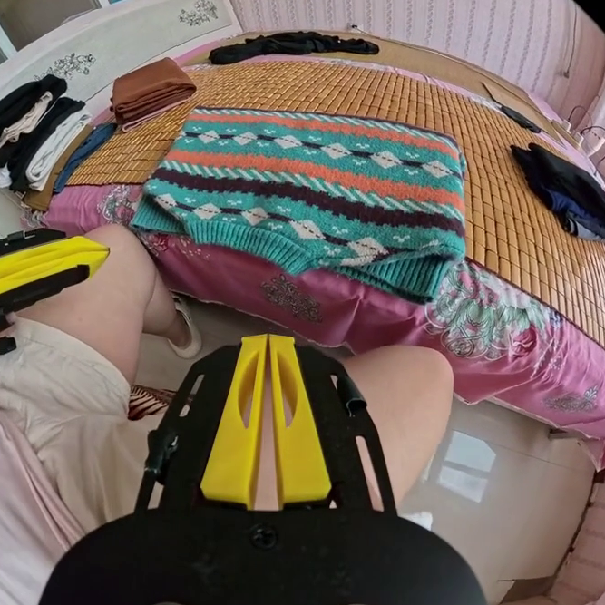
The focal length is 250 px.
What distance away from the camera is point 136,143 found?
60.6cm

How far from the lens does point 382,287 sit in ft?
1.256

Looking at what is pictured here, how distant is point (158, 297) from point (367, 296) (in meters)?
0.481

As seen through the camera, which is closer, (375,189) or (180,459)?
(180,459)

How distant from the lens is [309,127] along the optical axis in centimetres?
42.4

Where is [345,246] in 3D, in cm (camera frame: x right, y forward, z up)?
(6.2, 36.6, 8.1)

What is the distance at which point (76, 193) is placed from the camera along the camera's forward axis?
54.9cm

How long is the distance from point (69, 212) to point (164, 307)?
44.7cm

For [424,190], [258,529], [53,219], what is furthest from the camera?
[53,219]

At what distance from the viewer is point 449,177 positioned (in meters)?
0.353

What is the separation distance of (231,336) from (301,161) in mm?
699

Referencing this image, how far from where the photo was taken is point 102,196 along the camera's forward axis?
0.517m

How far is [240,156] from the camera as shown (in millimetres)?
425

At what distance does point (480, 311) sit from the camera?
36.2 centimetres

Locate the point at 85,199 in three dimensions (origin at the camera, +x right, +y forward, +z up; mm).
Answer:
(-597, 530, 322)

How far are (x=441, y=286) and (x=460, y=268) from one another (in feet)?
0.173

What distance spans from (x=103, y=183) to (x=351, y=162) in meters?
0.643

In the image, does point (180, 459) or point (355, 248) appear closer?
point (180, 459)

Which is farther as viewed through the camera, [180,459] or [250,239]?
[250,239]

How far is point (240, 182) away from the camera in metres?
0.415

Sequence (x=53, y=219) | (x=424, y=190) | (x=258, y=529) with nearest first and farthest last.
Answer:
(x=258, y=529) → (x=424, y=190) → (x=53, y=219)

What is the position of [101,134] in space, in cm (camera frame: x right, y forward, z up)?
(-67.4, 61.9, 63.3)

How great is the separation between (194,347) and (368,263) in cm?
76.0
